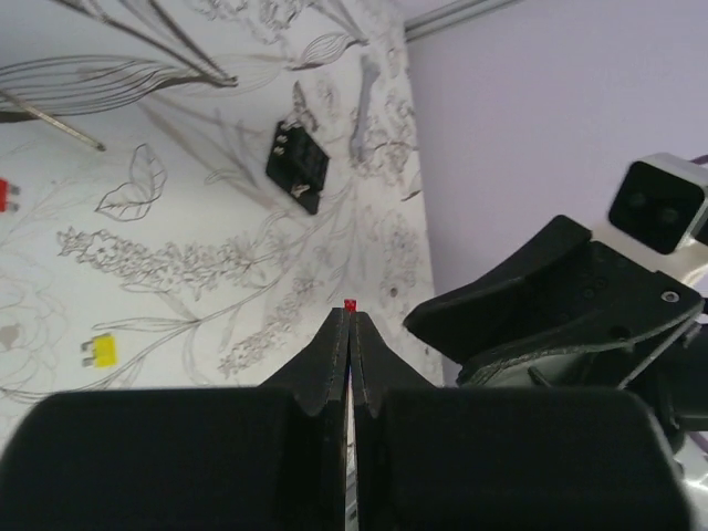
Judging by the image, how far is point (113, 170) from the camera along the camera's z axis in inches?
11.54

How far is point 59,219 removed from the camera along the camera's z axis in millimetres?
261

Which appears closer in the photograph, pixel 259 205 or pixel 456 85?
pixel 259 205

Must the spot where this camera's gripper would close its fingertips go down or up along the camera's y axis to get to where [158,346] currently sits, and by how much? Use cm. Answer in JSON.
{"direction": "down", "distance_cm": 3.9}

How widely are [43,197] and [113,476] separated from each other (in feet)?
0.941

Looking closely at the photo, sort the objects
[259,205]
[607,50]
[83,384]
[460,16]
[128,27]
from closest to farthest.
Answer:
[83,384] < [128,27] < [259,205] < [607,50] < [460,16]

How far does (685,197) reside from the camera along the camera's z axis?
215 mm

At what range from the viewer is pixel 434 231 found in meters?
0.822

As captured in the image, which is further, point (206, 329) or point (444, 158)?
point (444, 158)

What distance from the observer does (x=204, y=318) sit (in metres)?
0.348

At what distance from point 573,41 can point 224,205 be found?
0.687 meters

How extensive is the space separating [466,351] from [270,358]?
239 millimetres

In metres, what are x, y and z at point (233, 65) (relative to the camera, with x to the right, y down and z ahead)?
(-0.113, -0.189, 0.405)

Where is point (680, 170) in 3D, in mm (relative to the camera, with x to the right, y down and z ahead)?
(167, -49, 219)

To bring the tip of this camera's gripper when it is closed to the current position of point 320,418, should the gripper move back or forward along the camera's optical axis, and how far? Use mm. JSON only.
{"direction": "back", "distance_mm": 108}

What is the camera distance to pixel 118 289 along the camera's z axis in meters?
0.289

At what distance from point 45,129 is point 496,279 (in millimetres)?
275

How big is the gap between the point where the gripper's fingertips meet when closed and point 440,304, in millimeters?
57

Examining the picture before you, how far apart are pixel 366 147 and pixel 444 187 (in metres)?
0.249

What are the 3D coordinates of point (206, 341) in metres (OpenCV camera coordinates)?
(-0.119, 0.059, 0.346)

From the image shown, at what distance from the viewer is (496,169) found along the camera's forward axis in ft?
2.571

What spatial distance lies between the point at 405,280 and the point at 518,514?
66.7 cm

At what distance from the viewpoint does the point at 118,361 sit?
0.933 ft

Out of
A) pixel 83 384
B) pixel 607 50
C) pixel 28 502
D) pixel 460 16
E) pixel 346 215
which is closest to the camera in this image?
pixel 28 502

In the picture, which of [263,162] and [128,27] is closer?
[128,27]

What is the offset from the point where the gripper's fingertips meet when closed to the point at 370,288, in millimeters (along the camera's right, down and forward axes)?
(27, 11, 441)

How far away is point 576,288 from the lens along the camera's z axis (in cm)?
22.9
